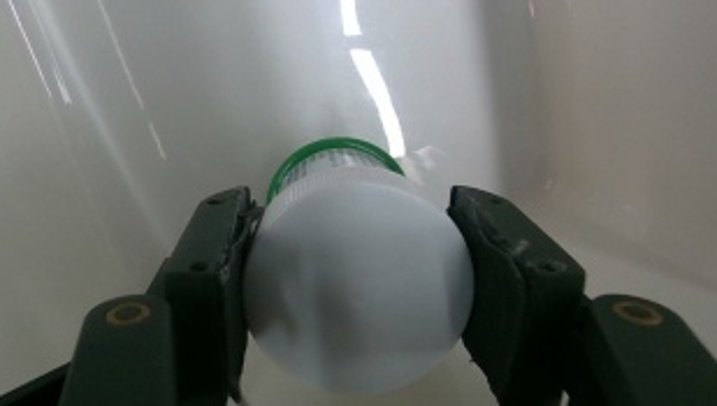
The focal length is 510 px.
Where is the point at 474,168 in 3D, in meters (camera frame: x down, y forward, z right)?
(-0.012, 0.176, 0.039)

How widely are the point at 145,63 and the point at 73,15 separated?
24 mm

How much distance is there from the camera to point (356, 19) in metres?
0.155

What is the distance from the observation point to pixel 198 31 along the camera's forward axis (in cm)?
14.6

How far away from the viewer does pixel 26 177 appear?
0.472ft

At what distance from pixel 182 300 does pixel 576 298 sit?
0.186 ft

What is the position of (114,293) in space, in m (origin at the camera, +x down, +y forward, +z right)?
(0.030, 0.162, -0.082)

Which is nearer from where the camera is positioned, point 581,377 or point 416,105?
point 581,377

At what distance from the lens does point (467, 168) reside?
175 millimetres

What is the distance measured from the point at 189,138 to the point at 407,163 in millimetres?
71

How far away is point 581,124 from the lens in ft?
0.564

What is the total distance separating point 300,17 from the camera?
15.1cm

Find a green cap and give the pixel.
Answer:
[342,142]

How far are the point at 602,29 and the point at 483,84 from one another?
37 mm

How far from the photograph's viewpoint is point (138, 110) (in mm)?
149

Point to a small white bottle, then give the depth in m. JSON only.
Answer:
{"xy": [353, 298], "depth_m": 0.087}

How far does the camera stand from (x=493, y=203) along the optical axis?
98mm

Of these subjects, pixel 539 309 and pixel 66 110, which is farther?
pixel 66 110

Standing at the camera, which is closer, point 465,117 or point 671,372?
point 671,372
